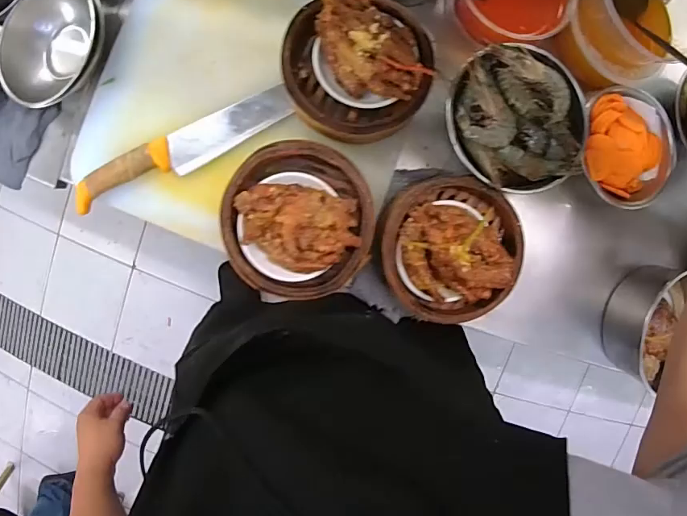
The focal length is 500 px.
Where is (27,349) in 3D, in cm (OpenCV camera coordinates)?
(-115.7, 36.5, 154.2)

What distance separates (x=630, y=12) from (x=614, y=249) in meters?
0.319

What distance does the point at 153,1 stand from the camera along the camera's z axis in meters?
0.541

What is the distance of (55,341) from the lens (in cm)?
157.5

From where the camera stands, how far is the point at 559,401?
5.019ft

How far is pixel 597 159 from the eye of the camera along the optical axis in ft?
1.784

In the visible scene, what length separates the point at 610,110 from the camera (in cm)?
54.3

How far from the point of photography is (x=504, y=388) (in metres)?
1.511

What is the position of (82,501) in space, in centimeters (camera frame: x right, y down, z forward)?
(-31.9, 31.3, 50.2)

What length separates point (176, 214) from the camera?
23.10 inches

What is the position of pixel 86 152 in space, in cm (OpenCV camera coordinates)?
(-33.7, -13.3, 57.9)

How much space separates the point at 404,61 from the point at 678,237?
475 millimetres

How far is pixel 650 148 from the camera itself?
56.1cm

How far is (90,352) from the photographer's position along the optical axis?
1.538 m
